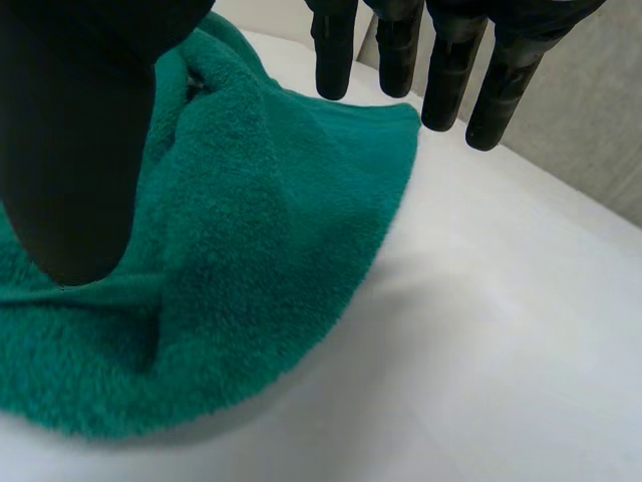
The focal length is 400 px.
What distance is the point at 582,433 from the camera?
189mm

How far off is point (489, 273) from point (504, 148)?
0.446 metres

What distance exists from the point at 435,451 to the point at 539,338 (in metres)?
0.119

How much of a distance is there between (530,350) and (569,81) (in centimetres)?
52.1

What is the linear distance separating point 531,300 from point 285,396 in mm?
194

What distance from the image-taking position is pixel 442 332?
215 mm

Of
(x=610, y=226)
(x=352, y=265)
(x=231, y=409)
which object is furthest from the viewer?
(x=610, y=226)

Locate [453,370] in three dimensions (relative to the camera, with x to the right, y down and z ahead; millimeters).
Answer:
(68, 66, 196)

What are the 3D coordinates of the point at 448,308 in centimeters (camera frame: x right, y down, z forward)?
(7.8, 4.2, 23.4)

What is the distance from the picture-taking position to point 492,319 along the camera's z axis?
23.8 cm

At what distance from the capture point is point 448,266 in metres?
0.270

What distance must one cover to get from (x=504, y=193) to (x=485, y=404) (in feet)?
1.035

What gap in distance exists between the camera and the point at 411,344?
0.661 feet

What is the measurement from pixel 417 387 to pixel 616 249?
0.370 metres

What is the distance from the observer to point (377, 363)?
18.6cm

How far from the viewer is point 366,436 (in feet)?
0.515

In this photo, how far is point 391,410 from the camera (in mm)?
169

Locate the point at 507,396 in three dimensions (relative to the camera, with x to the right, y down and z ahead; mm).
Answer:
(93, 78, 193)

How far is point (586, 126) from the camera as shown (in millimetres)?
566

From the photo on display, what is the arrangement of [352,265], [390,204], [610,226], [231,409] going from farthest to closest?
[610,226] → [390,204] → [352,265] → [231,409]

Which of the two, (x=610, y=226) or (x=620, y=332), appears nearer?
(x=620, y=332)

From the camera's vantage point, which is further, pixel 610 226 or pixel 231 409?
pixel 610 226
